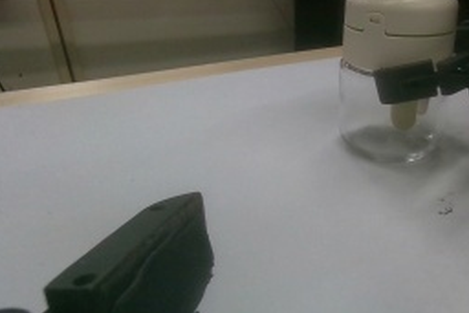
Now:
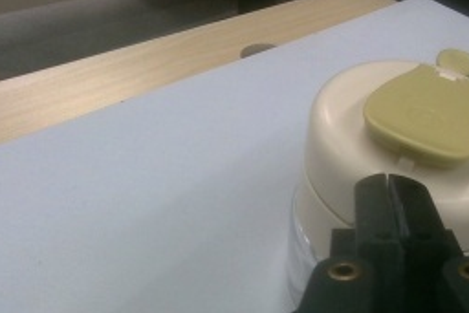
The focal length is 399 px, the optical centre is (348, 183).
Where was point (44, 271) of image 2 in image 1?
[201, 123]
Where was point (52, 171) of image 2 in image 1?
[199, 93]
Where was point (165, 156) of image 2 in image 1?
[263, 92]
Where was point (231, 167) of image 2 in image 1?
[304, 98]
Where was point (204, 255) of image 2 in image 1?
[289, 126]
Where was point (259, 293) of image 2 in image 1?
[323, 140]
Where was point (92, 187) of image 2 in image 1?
[222, 99]
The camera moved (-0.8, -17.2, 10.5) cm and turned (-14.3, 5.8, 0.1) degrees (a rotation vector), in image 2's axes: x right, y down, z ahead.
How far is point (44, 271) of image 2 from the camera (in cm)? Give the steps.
Same point in image 1: (201, 123)
Lens distortion: small
Corrected for the turn = (201, 123) rotated by (14.3, -5.8, -0.1) degrees = (139, 10)
Parallax in y = 10 - 271 = -261 px
Pixels from centre = 10 - 183 = -173 px
Depth = (focal length * move down - pixels from centre * move ahead) / parallax = (399 * (-17.2) - (-173) * 10.5) / (-261) = (-6862.8 - (-1816.5)) / (-261) = -5046.3 / (-261) = 19.3 cm
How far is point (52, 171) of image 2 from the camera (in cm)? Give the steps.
Same point in image 1: (199, 93)
Lens distortion: small
Corrected for the turn = (199, 93) rotated by (14.3, -5.8, -0.1) degrees = (133, -28)
Parallax in y = -28 - 171 = -199 px
Pixels from centre = -28 - 183 = -211 px
Depth = (focal length * move down - pixels from centre * move ahead) / parallax = (399 * (-17.2) - (-211) * 10.5) / (-199) = (-6862.8 - (-2215.5)) / (-199) = -4647.3 / (-199) = 23.4 cm
